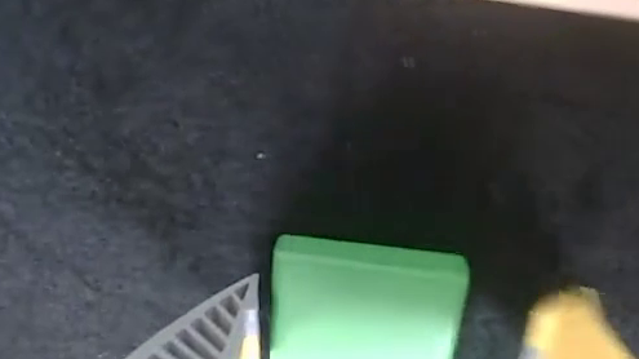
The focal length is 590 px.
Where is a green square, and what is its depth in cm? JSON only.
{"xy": [367, 315], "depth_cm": 10.3}
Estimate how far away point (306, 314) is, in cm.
10.4
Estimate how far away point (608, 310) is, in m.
0.104
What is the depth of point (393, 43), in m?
0.092
